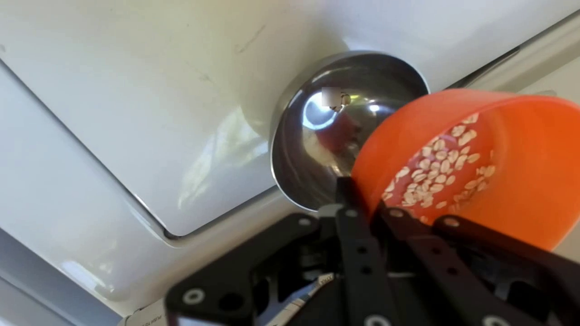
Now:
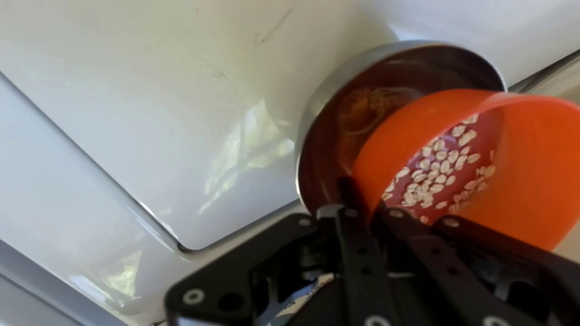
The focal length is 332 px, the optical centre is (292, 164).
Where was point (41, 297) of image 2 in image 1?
[29, 290]
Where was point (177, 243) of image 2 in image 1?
[164, 230]
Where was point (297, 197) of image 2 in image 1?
[273, 189]
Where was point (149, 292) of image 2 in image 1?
[137, 278]
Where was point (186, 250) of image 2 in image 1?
[172, 236]
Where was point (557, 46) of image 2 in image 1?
[477, 58]
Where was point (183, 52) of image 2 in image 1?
[173, 60]
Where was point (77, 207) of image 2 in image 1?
[74, 197]
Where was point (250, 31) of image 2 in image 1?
[229, 43]
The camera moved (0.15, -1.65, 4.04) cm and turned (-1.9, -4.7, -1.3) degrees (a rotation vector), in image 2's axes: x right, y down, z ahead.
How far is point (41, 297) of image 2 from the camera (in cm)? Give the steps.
Same point in image 1: (29, 290)
Lens distortion: small
Without the rotation = (29, 290) rotated by (1.9, 4.7, 1.3) degrees = (71, 265)
Parallax in y = 265 − 297 = -32 px
Pixels from centre = 265 − 164 = 101 px
Depth = (focal length × move down − pixels from centre × move ahead) ÷ parallax = (332 × (-1.65) − 101 × 4.04) ÷ (-32) = (-547.8 − 408.04) ÷ (-32) = -955.84 ÷ (-32) = 29.9 cm
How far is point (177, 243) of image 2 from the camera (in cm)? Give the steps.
Same point in image 1: (164, 230)
Lens distortion: small
Without the rotation = (164, 230) rotated by (1.9, 4.7, 1.3) degrees = (194, 214)
Parallax in y = 214 − 243 = -29 px
Pixels from centre = 214 − 164 = 50 px
Depth = (focal length × move down − pixels from centre × move ahead) ÷ parallax = (332 × (-1.65) − 50 × 4.04) ÷ (-29) = (-547.8 − 202) ÷ (-29) = -749.8 ÷ (-29) = 25.9 cm
